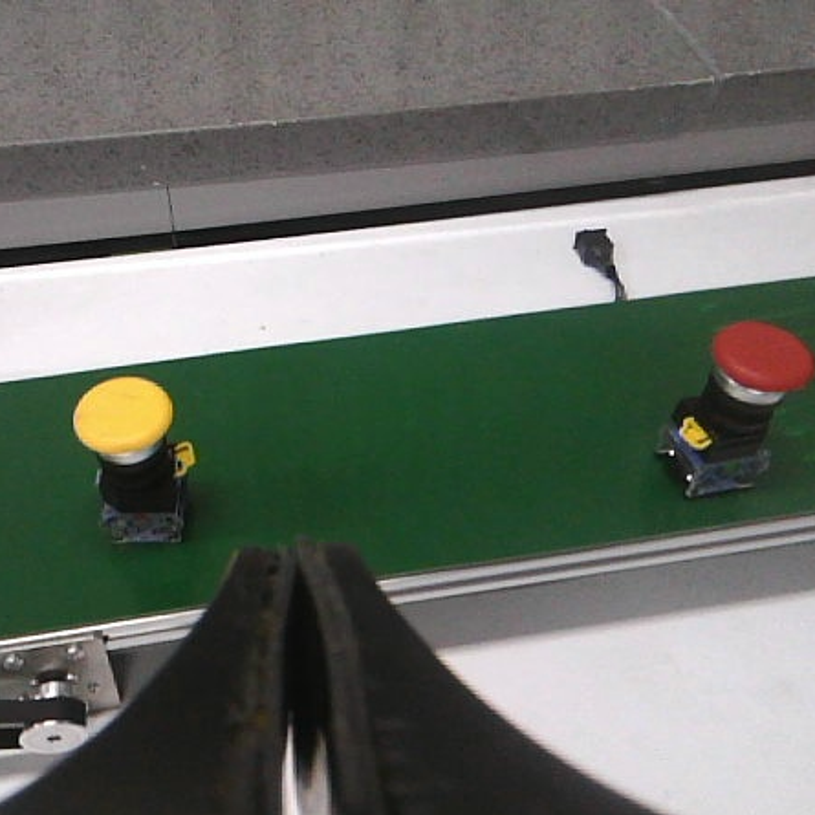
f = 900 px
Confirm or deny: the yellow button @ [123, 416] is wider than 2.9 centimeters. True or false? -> True
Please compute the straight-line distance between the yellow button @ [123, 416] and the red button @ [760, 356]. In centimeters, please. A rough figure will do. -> Approximately 26 centimeters
